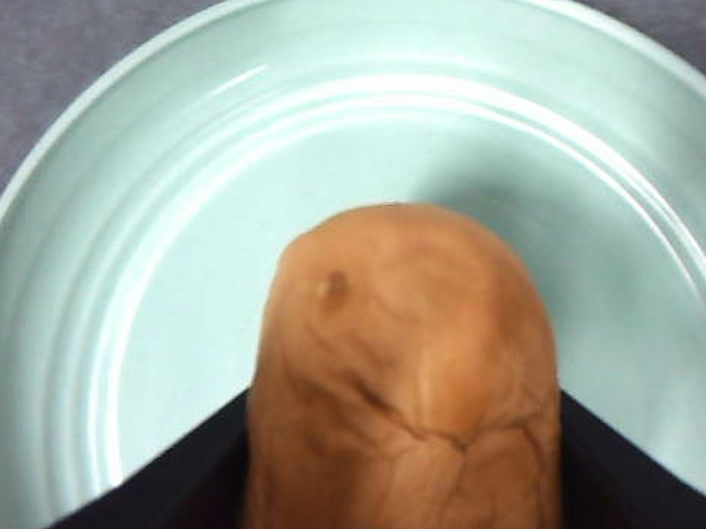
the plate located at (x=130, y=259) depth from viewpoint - 17.2 cm
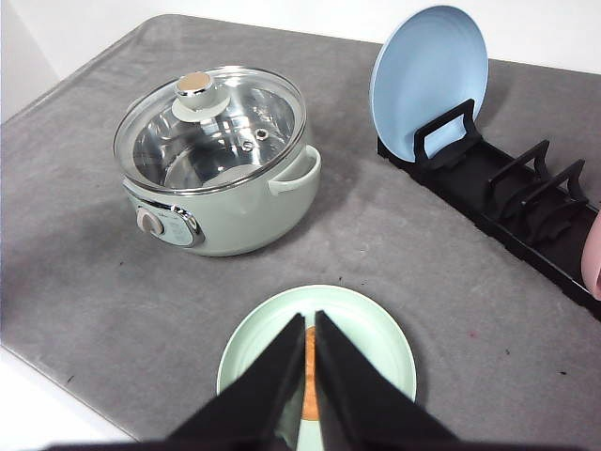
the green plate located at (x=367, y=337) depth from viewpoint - 45.9 cm
